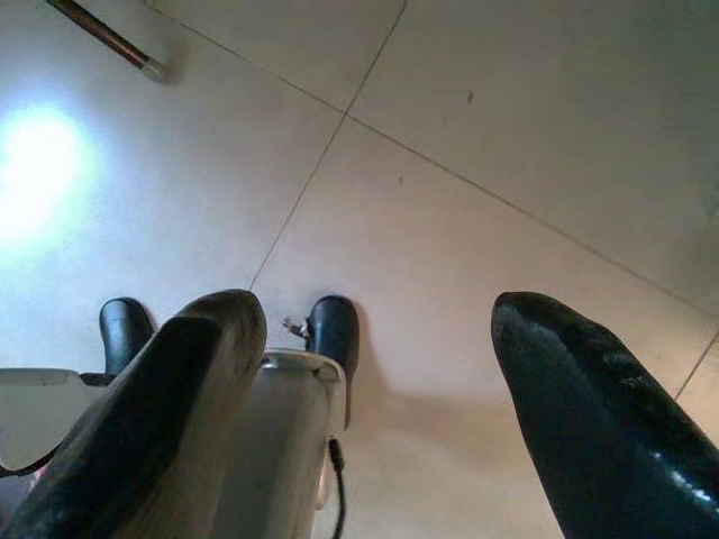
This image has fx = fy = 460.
Operator: How far away does the point at (279, 160) sit from the point where this was shot? Report lengths in millimeters. No need to be exact.
Robot: 642 millimeters
Operator: Depth of the point at (484, 469) from the viewer? Report lengths in millimeters. No need to be exact.
Robot: 633 millimeters
Operator: Please report the distance between the lens and the point at (546, 218). Report lengths in millimeters. No need to be exact.
Robot: 626 millimeters
Operator: Which lies at a shorter distance from the camera: the point at (436, 448) or the point at (566, 363)?
Robot: the point at (566, 363)
Operator: Give me the depth of the point at (442, 334). Report lengths in millimeters. No need to be exact.
Robot: 634 millimeters
Operator: Depth of the point at (119, 135) from the viewer? Report lengths in millimeters. No need to be exact.
Robot: 642 millimeters
